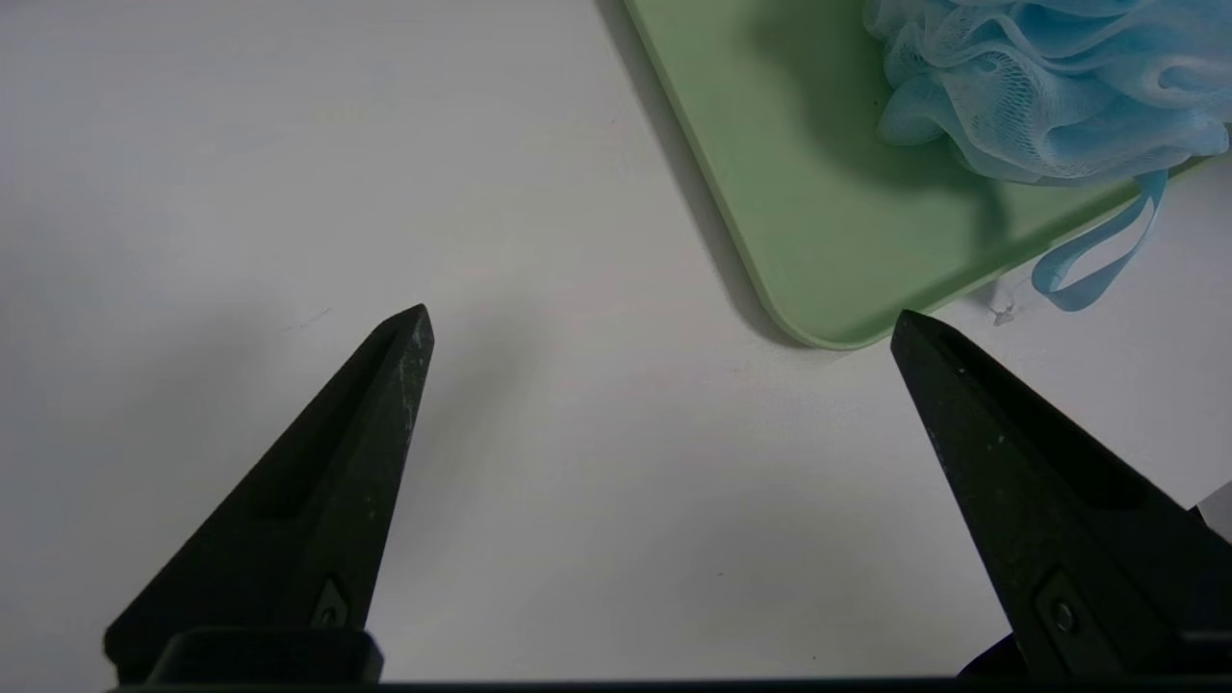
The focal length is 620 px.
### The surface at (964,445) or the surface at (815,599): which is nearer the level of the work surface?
The surface at (815,599)

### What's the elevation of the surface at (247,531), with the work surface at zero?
Approx. 14.8cm

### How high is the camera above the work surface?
Approx. 22.5cm

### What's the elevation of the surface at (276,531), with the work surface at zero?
Approx. 14.9cm

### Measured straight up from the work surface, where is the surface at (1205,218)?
Approx. 0.0cm

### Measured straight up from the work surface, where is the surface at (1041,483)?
Approx. 15.8cm

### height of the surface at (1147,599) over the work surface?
Approx. 17.3cm

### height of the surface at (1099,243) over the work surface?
Approx. 3.2cm

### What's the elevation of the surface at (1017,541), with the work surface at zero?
Approx. 15.2cm

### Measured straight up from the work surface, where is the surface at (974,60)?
Approx. 6.0cm

